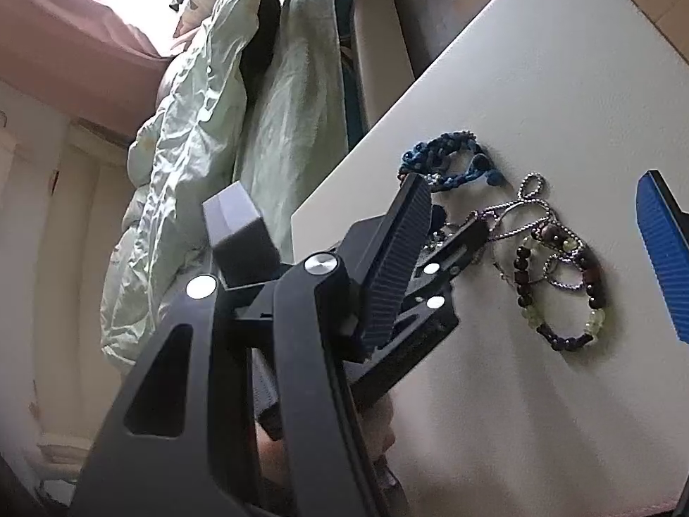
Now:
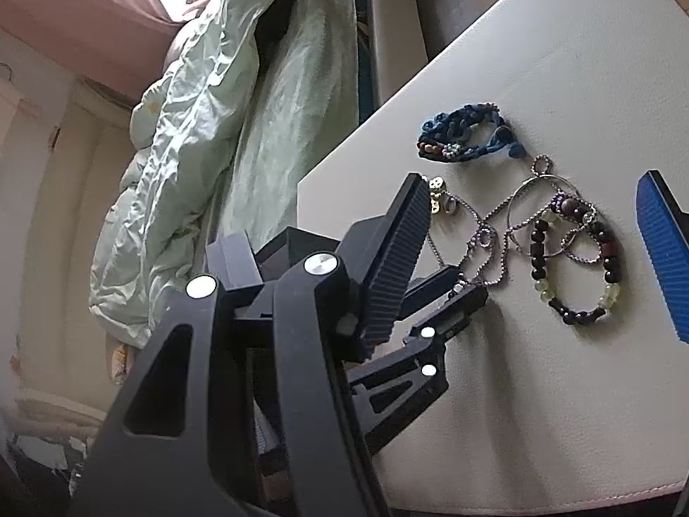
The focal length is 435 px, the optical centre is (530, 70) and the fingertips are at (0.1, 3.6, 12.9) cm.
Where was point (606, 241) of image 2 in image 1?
[588, 267]
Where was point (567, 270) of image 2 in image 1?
[551, 297]
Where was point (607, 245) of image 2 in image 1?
[589, 271]
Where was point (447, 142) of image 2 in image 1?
[427, 172]
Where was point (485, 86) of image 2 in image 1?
[459, 113]
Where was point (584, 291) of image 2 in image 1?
[569, 318]
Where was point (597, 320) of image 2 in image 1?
[585, 345]
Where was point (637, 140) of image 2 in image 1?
[602, 157]
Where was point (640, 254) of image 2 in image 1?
[624, 276]
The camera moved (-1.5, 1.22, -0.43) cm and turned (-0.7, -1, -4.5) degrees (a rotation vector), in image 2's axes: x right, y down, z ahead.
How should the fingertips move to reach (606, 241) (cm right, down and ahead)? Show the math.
Same point in image 1: (588, 267)
Lens distortion: too large to triangulate
Depth: about 21.5 cm
Right of the camera: about 4.0 cm
Down from the camera: about 9.1 cm
From the fingertips = (right, down, depth) - fingertips = (4.0, 9.1, 21.5) - (0.1, 3.6, 12.9) = (3.9, 5.5, 8.6) cm
Between the fingers? no
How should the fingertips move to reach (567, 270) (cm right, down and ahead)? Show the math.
Same point in image 1: (551, 297)
Lens distortion: too large to triangulate
Depth: about 22.4 cm
Right of the camera: about 2.0 cm
Down from the camera: about 11.2 cm
From the fingertips = (right, down, depth) - fingertips = (2.0, 11.2, 22.4) - (0.1, 3.6, 12.9) = (1.9, 7.6, 9.5) cm
Between the fingers? no
